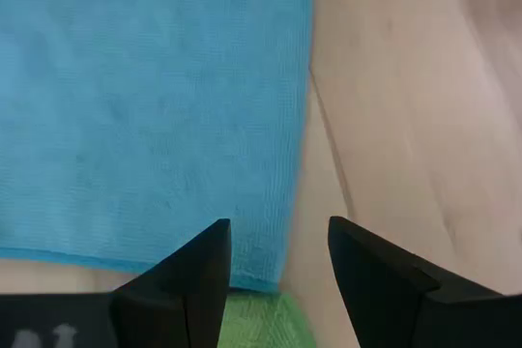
From the tips of the fingers, how far is it to the green towel seen at (266, 319)? I need it in meters. Tell me briefly. I estimate 0.050m.
